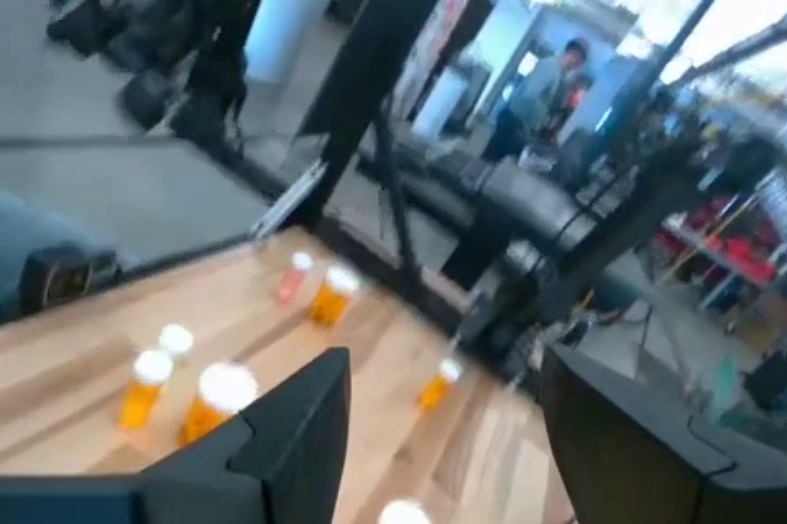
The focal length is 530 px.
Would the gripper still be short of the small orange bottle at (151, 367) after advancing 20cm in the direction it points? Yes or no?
Yes
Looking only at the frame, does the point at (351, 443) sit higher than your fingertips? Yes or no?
No
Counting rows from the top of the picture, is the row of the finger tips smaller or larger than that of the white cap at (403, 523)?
Smaller
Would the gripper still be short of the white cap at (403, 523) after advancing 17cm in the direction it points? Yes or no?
Yes
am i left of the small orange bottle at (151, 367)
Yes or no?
No
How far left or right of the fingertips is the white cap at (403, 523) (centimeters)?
0.7cm to the left
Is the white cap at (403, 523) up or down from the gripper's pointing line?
Down
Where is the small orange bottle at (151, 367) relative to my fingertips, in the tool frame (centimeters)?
19.5cm to the left, 14.4cm down and 24.8cm forward
